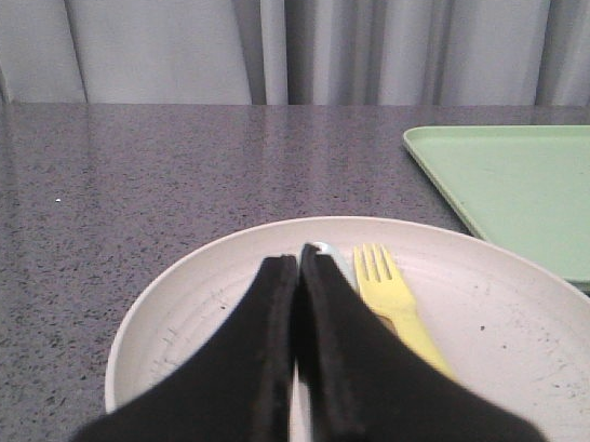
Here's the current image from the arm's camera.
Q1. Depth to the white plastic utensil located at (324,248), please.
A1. The camera is 29.1 cm from the white plastic utensil located at (324,248).

